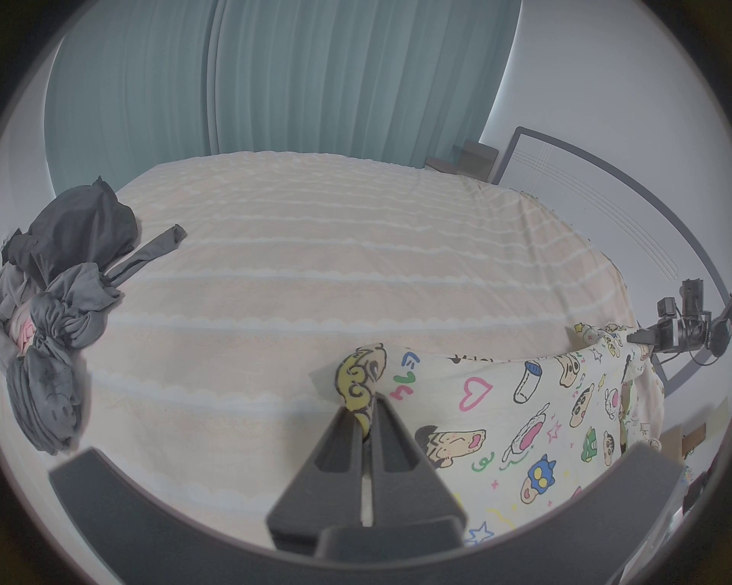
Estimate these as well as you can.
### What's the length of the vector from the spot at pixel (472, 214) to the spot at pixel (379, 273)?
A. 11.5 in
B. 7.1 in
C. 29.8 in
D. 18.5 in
D

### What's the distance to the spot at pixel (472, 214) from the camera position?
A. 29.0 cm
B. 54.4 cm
B

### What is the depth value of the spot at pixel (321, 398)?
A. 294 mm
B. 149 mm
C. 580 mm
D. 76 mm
B

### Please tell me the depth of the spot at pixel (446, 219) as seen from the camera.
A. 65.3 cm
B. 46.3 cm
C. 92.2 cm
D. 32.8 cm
B

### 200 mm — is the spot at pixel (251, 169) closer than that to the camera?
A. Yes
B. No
B

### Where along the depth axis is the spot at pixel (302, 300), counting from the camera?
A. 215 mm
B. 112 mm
A

